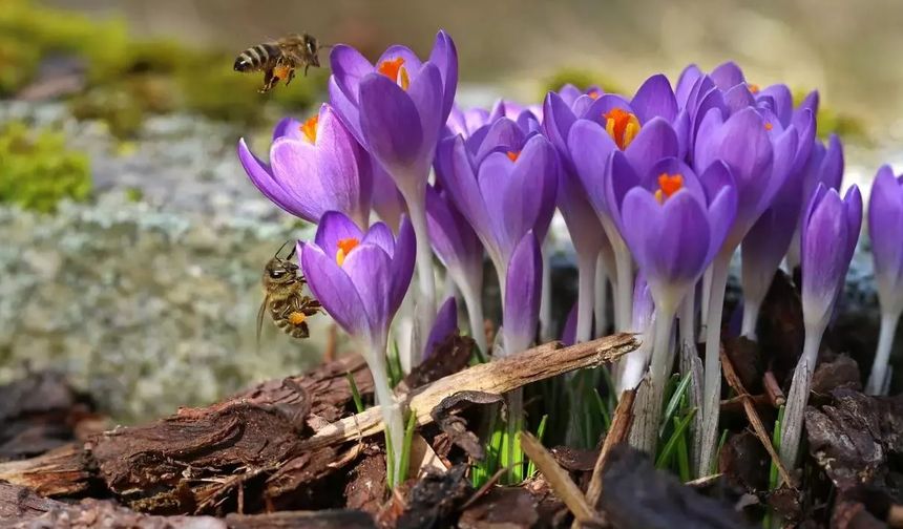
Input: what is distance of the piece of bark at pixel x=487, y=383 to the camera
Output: Approx. 23.4 centimeters
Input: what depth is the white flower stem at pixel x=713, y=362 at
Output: Approx. 23.0 centimeters
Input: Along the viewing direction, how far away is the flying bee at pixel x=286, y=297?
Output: Approx. 24.1 centimeters
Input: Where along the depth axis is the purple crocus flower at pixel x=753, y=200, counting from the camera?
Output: Approx. 21.9 centimeters
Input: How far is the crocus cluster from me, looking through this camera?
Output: Approx. 21.9 centimeters
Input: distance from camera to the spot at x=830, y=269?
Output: Approx. 22.9 centimeters
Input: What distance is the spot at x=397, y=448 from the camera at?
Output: Approx. 22.9 centimeters
